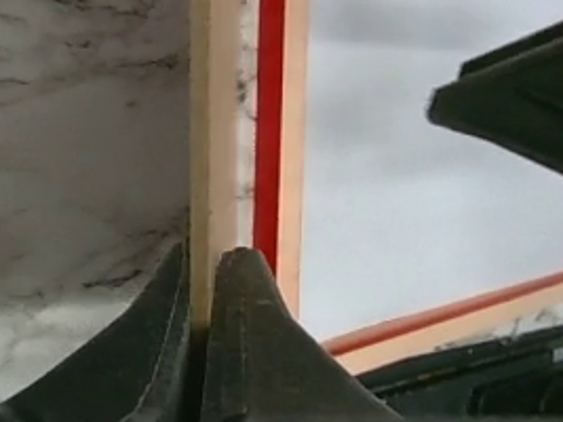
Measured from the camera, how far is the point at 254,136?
42.2cm

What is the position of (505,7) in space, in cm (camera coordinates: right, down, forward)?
(15.0, -13.7, 55.2)

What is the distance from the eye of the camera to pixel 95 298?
379 millimetres

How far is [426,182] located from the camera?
20.77 inches

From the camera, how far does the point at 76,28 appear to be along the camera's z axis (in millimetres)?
347

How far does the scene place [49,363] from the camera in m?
0.37

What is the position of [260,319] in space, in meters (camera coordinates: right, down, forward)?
(-0.003, 0.014, 0.105)

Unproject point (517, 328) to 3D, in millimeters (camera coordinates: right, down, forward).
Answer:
(178, 87, 634)

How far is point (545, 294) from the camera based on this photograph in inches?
25.18

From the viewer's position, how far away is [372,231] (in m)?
0.50

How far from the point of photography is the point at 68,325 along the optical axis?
373 millimetres

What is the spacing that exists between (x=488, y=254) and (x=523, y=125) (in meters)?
0.28

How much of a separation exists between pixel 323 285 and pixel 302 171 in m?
0.08

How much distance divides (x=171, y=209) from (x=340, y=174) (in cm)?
11.5

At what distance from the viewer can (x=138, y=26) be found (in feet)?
1.20

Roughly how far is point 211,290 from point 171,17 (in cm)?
28.4

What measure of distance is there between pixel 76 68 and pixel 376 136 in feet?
0.65

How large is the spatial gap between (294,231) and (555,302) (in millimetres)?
315
